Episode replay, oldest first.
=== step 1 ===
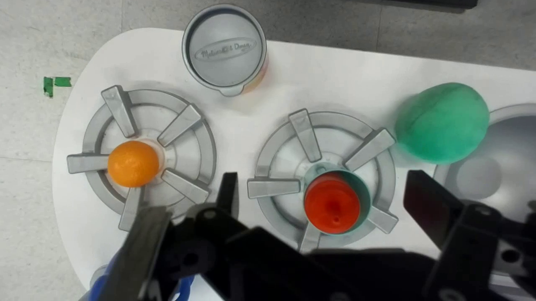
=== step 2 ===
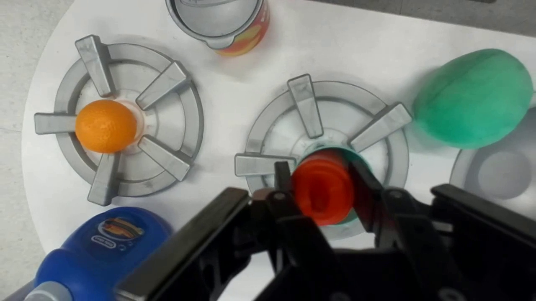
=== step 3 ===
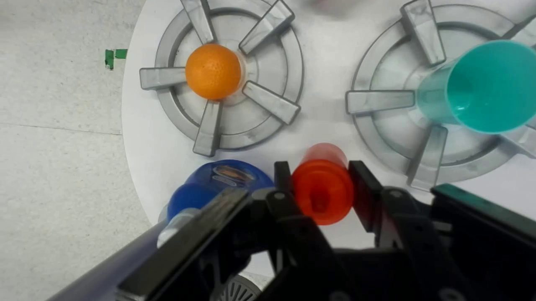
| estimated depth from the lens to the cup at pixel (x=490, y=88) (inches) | 7.5 |
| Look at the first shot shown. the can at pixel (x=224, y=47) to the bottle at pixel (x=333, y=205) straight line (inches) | 6.0 |
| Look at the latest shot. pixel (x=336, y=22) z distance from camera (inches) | 10.0 |
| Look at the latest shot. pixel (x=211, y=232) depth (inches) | 4.0 |
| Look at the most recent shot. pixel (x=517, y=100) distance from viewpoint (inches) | 6.5 |
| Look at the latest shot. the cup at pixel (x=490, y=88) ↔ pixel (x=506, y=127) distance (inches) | 1.5 |
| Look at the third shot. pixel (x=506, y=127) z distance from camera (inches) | 6.5 |
